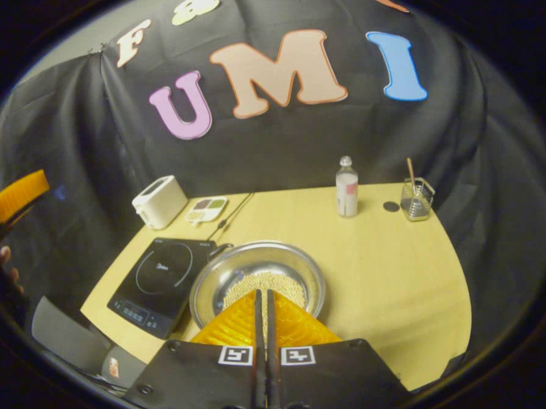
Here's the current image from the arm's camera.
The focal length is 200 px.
**Question:** From this vantage point, how far off is the point at column 289, row 288? Report lengths in cm.
**Answer:** About 38 cm

**Question:** Between the point at column 351, row 199 and the point at column 371, row 304, which is further from where the shot was taken?
**Answer:** The point at column 351, row 199

**Question:** Could you tell me how far apart the point at column 289, row 288 and the point at column 313, row 200 really are? Report lengths in cm.
**Answer:** About 38 cm

**Question:** Depth estimate for the point at column 282, row 305, please. Report lengths in cm.
**Answer:** About 11 cm

**Question:** Tell me the distance from the camera to the point at column 286, row 88. Report lengths in cm.
**Answer:** About 50 cm

**Question:** Which sits in front relative to the camera, the point at column 301, row 248 or the point at column 313, row 200?
**Answer:** The point at column 301, row 248

**Question:** Distance of the point at column 371, row 304 relative to the point at column 282, row 305? Report lengths in cm.
**Answer:** About 30 cm

